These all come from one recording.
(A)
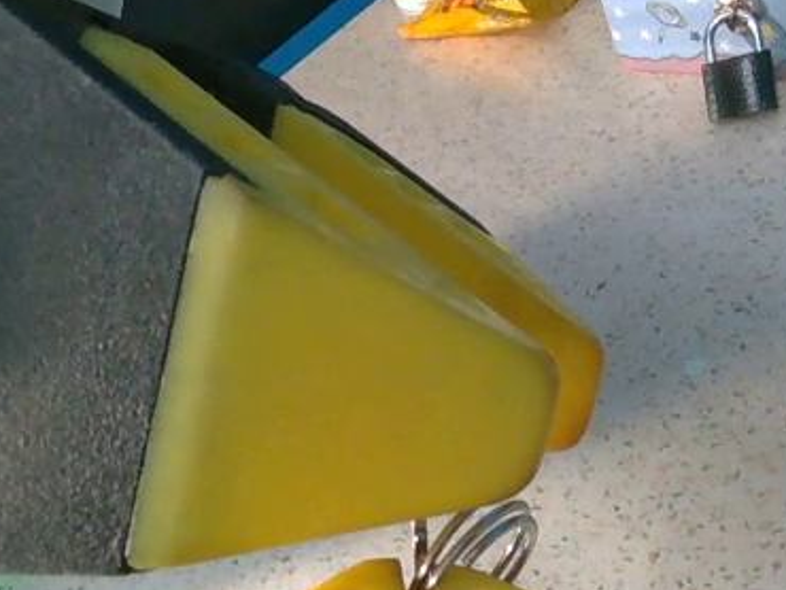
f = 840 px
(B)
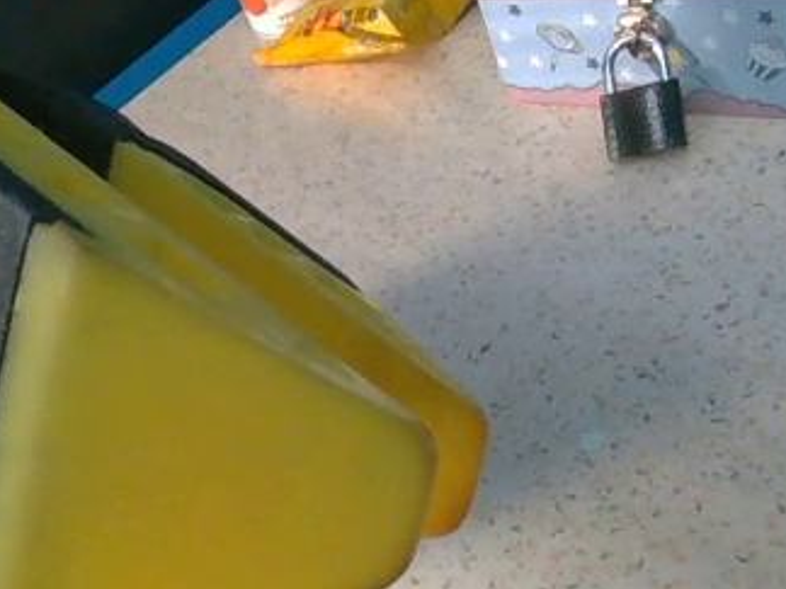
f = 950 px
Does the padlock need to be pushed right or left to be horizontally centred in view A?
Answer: left
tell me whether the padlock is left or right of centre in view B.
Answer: right
